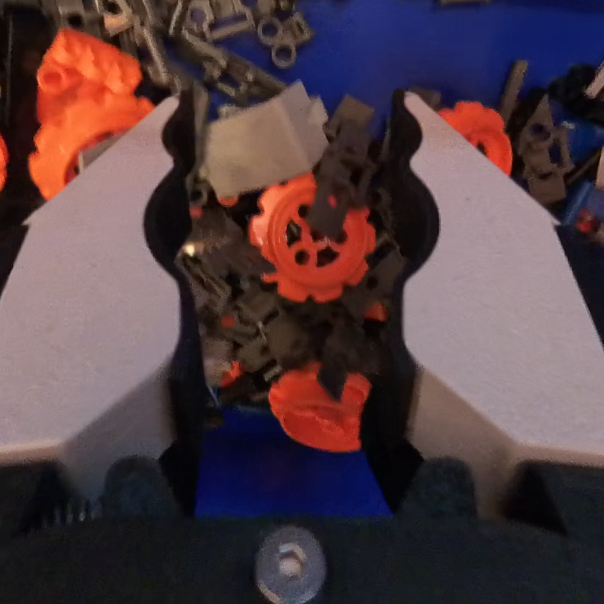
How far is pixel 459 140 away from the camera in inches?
4.30

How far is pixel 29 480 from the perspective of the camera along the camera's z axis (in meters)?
0.065

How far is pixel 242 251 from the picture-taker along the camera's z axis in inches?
6.74

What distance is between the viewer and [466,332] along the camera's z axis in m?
0.078

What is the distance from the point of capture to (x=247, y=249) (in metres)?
0.172

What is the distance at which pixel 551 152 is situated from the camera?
18.9cm
